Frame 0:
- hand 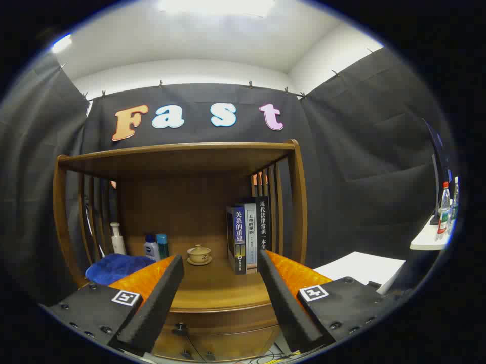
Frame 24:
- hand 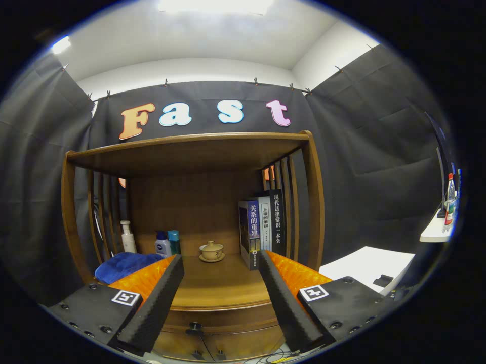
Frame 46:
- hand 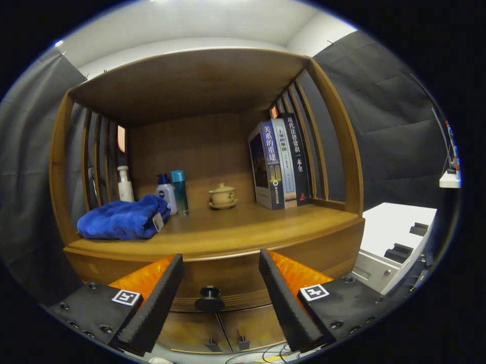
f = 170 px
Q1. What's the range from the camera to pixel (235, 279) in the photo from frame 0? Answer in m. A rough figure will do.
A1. 0.43 metres.

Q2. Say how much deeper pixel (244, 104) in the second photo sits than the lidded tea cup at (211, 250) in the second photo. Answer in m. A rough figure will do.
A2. 0.66 metres.

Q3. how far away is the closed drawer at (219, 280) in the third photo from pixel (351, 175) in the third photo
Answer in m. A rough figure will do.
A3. 0.30 metres.

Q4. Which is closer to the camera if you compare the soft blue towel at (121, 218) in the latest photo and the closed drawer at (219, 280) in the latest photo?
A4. The closed drawer.

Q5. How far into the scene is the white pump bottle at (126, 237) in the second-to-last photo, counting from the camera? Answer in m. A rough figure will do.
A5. 0.46 metres.

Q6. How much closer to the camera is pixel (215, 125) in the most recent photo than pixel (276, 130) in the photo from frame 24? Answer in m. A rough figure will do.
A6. 0.61 metres.

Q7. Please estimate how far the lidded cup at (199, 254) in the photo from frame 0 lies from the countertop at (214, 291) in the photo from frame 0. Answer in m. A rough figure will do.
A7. 0.20 metres.

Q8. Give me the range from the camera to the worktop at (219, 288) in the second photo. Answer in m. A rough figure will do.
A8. 0.35 metres.

